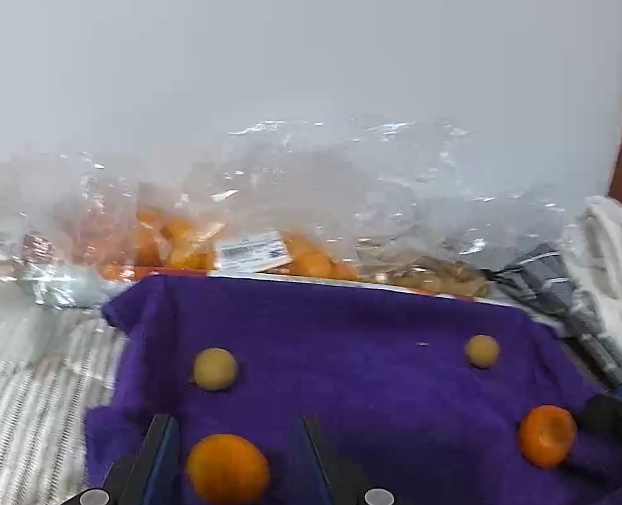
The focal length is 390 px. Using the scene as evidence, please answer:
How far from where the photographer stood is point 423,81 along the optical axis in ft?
1.312

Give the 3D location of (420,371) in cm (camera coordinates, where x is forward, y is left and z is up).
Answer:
(26.5, -8.2, -8.2)

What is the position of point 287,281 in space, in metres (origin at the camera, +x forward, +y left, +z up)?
(0.275, 0.017, -0.021)

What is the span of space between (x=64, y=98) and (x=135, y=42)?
8.9cm

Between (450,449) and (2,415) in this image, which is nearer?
(2,415)

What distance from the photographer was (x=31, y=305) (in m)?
0.226

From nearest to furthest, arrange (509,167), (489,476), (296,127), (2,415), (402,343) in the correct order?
(2,415), (489,476), (402,343), (296,127), (509,167)

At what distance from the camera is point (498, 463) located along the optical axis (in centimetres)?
19.7

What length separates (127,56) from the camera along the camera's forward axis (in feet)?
1.022

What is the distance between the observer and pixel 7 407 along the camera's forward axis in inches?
6.09

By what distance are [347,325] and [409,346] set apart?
5.4cm

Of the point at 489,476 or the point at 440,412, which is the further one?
the point at 440,412

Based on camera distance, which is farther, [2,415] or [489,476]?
[489,476]

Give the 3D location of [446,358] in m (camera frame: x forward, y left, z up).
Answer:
(0.287, -0.110, -0.078)

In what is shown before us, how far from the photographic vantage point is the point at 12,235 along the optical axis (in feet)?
0.776

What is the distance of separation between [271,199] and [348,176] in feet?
0.273

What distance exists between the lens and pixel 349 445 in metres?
0.191

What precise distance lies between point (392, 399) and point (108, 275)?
21.1 centimetres

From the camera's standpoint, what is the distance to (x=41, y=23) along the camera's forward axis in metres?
0.265

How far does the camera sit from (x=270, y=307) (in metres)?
0.263

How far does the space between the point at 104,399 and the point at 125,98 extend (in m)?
0.285

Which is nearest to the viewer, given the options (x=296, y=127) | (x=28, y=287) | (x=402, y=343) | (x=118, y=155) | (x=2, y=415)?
(x=2, y=415)

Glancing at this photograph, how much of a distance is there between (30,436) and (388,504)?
18.3 cm
